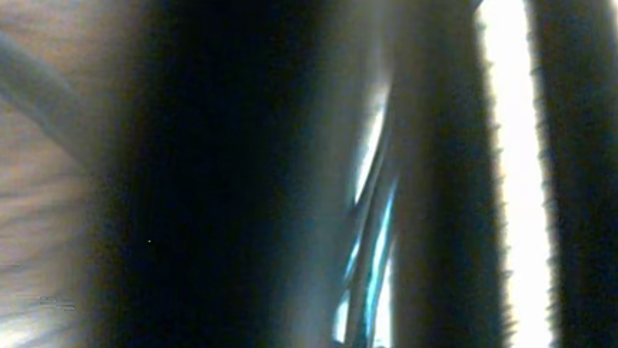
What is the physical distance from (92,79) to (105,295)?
4.1cm

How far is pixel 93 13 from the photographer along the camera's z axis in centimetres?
8.2

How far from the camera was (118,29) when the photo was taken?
83mm

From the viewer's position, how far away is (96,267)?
0.092 meters

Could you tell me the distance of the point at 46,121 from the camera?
0.280 feet

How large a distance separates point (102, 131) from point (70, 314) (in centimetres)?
3.8

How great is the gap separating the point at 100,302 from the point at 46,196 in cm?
2.2

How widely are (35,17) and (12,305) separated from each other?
5.3 cm

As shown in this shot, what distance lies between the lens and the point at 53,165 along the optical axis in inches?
3.44

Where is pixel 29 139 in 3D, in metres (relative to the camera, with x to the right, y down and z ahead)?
(-0.047, -0.006, 0.085)

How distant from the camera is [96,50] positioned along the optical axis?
0.275 feet

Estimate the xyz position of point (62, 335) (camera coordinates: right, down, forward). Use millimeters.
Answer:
(-49, 32, 96)

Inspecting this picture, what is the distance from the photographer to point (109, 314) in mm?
94

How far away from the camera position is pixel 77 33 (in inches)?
3.26

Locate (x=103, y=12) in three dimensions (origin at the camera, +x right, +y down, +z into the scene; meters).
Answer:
(-0.034, -0.027, 0.083)

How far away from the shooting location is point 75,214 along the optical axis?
9.1cm
